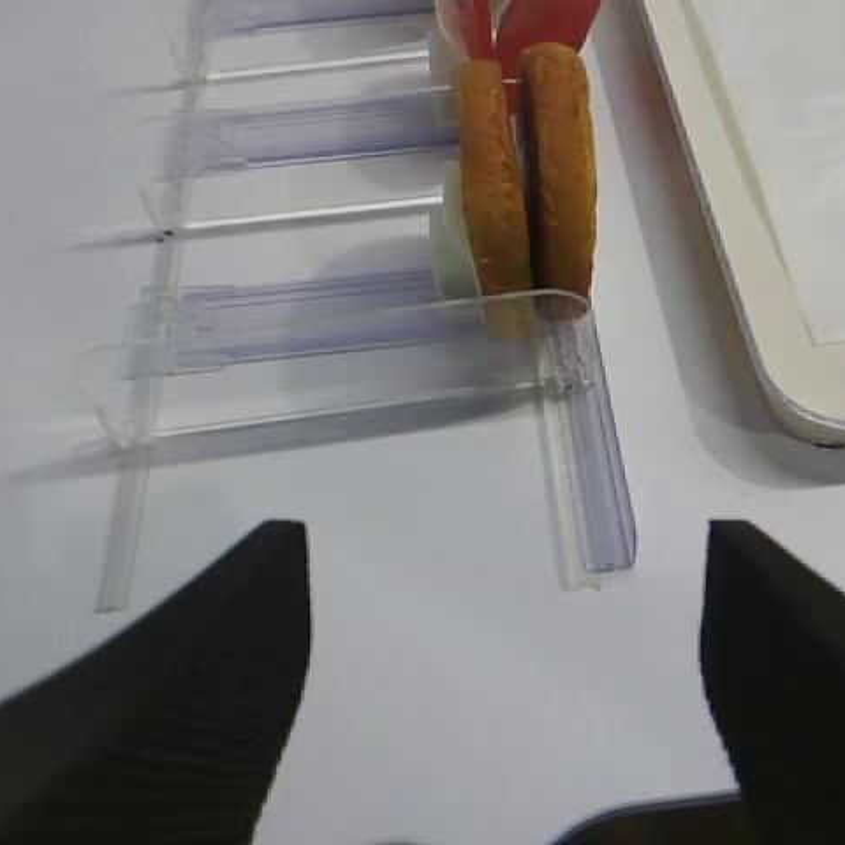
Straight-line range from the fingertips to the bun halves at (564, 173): 6.8 in.
